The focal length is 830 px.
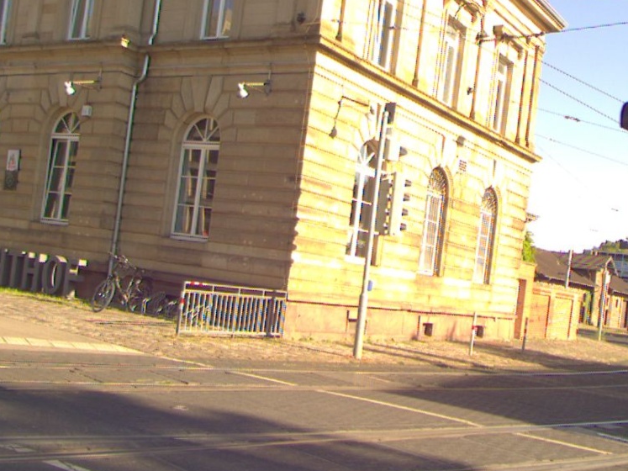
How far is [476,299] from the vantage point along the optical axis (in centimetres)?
2419

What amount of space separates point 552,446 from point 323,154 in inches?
395

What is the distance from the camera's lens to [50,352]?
37.7 feet

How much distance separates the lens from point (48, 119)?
69.9 feet

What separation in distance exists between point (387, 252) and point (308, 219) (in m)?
3.27

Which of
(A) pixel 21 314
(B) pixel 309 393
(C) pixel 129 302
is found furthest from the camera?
(C) pixel 129 302

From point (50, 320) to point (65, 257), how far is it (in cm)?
532

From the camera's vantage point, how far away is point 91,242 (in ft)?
65.0

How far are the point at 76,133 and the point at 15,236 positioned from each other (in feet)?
9.56

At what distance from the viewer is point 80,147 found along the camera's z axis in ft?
66.8

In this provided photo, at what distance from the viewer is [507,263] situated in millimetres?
25810

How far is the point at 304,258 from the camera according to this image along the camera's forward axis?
681 inches

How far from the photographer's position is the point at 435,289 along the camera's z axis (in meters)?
22.1

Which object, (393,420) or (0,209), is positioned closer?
(393,420)

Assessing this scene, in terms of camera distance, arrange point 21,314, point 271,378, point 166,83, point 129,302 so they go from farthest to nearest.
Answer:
1. point 166,83
2. point 129,302
3. point 21,314
4. point 271,378

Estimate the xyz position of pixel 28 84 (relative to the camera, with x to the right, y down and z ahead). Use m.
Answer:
(-7.16, -3.65, 21.76)

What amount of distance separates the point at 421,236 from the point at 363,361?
6.70m

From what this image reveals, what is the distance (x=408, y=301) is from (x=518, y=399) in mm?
8806

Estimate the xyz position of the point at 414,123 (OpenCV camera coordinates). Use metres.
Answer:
(2.52, -2.66, 20.48)

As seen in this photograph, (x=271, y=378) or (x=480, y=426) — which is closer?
(x=480, y=426)

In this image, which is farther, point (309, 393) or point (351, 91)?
point (351, 91)

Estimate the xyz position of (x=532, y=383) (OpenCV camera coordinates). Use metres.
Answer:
(4.06, 2.64, 15.03)

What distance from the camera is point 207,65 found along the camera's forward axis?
18.9m
